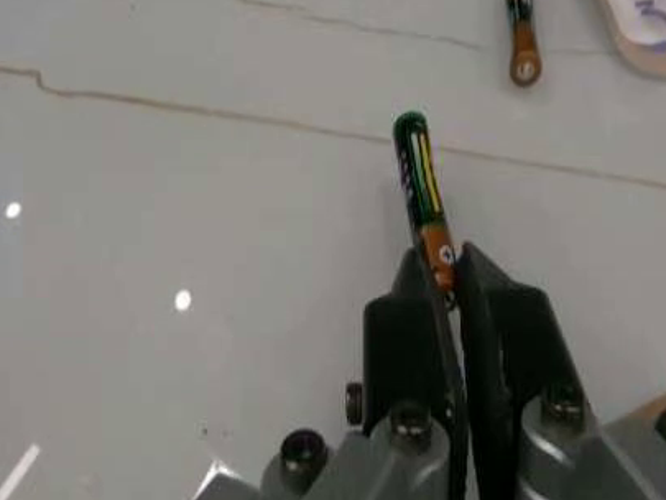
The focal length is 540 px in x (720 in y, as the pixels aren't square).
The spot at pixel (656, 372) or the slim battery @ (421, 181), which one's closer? The spot at pixel (656, 372) is the nearer one.
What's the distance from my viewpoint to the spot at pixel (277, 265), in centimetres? 15.1 centimetres from the camera.
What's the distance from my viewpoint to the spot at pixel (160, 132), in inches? The depth is 7.4 inches.
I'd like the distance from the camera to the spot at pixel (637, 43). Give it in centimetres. The camera is 16.3 centimetres from the spot at pixel (637, 43).
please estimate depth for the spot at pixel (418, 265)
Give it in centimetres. The camera is 11.9 centimetres from the spot at pixel (418, 265).
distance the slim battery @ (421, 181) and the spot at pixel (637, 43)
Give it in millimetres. I get 86 millimetres.
